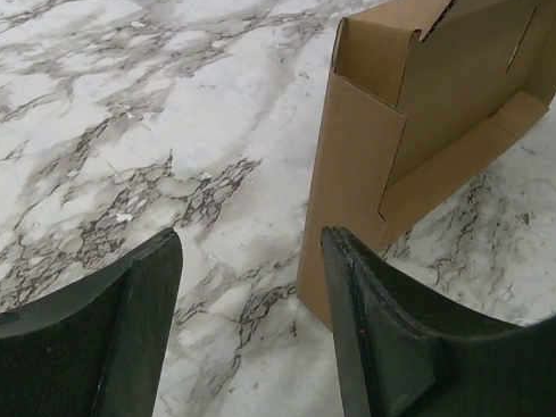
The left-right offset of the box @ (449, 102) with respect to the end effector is 10.9 centimetres to the right.
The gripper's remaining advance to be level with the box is 11.6 centimetres.
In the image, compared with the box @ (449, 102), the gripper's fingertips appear lower.
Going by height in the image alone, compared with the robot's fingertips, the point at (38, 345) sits lower.
